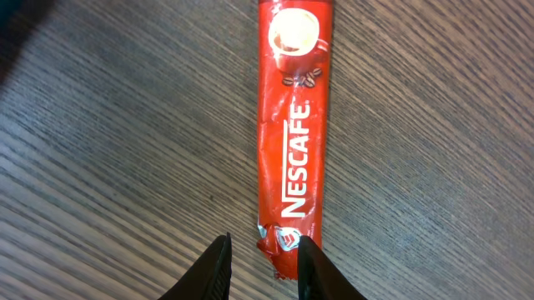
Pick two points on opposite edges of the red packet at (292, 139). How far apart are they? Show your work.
True size ≈ 2.7 cm
Endpoints: (257, 139), (325, 139)
Size in pixels = 325 - 257 = 68 px
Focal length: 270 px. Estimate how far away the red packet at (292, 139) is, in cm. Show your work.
Depth = focal length · true size / size in pixels = 270 · 2.7 / 68 = 10.7 cm
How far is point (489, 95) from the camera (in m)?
0.118
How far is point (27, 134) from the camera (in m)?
0.115
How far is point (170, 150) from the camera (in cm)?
11.8
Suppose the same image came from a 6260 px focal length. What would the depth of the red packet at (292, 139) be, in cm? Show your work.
Depth = focal length · true size / size in pixels = 6260 · 2.7 / 68 = 248.6 cm
